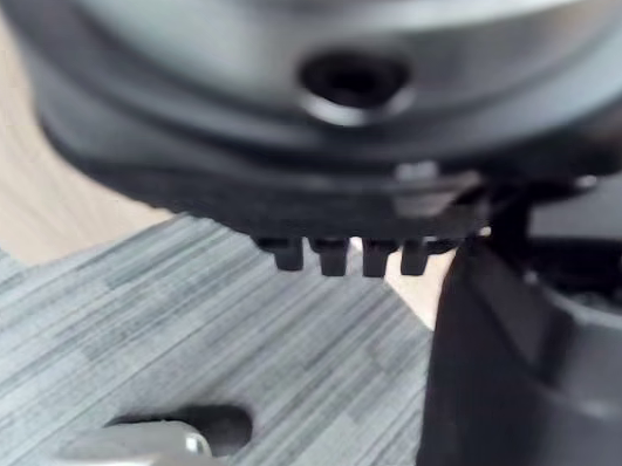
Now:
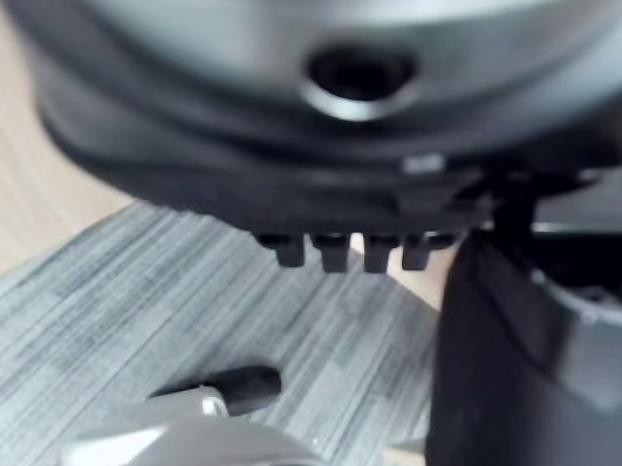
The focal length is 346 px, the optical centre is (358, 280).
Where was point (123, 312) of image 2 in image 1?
[157, 314]
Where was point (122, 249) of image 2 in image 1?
[172, 254]
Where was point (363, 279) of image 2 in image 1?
[399, 328]
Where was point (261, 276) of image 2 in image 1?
[296, 305]
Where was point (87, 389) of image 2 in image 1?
[104, 383]
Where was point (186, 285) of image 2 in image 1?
[222, 299]
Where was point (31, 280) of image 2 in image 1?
[85, 267]
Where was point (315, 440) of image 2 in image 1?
out of view
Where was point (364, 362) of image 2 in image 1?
[383, 422]
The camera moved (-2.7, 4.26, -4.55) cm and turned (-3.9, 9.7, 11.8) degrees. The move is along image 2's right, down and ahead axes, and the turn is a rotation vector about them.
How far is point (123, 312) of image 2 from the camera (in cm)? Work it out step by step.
Same point in image 1: (157, 314)
Lens distortion: small
Corrected for the turn = (157, 314) rotated by (3.9, -9.7, -11.8) degrees = (83, 345)
Disparity in x = 83 − 123 = -40 px
Pixels from centre = 83 − 358 = -275 px
Depth = (focal length × move right − pixels from centre × move ahead) / disparity = (346 × (-2.7) − (-275) × (-4.55)) / (-40) = (-934.2 − 1251.25) / (-40) = -2185.45 / (-40) = 54.6 cm
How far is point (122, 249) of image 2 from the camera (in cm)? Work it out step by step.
Same point in image 1: (172, 254)
Lens distortion: small
Corrected for the turn = (172, 254) rotated by (3.9, -9.7, -11.8) degrees = (83, 276)
Disparity in x = 83 − 122 = -39 px
Pixels from centre = 83 − 358 = -275 px
Depth = (focal length × move right − pixels from centre × move ahead) / disparity = (346 × (-2.7) − (-275) × (-4.55)) / (-39) = (-934.2 − 1251.25) / (-39) = -2185.45 / (-39) = 56.0 cm
